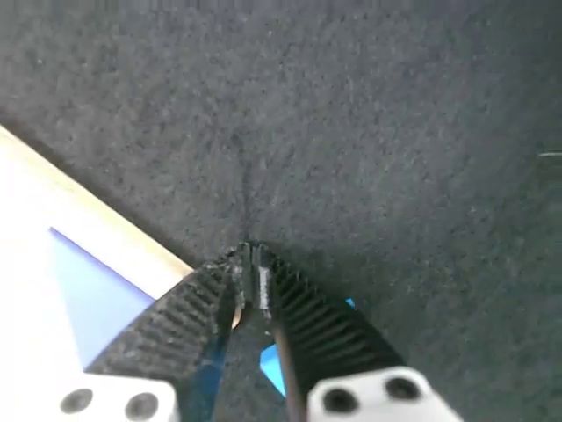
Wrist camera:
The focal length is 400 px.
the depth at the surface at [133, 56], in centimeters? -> 10.3
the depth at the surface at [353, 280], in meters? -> 0.122
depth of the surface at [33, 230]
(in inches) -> 4.4
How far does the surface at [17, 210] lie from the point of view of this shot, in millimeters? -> 110
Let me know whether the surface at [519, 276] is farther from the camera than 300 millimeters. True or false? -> false
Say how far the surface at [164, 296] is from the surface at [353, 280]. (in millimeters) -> 55
